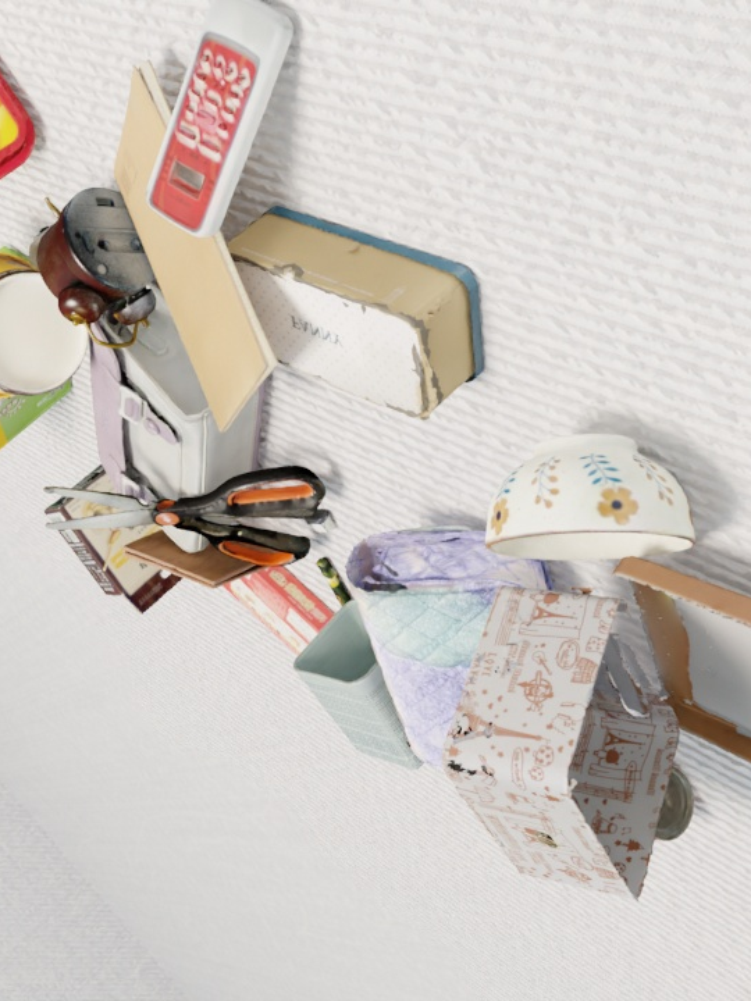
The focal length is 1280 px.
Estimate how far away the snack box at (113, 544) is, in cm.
119.1
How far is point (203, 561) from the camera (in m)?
1.10
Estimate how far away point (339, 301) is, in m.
0.77
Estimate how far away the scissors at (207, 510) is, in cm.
101.3
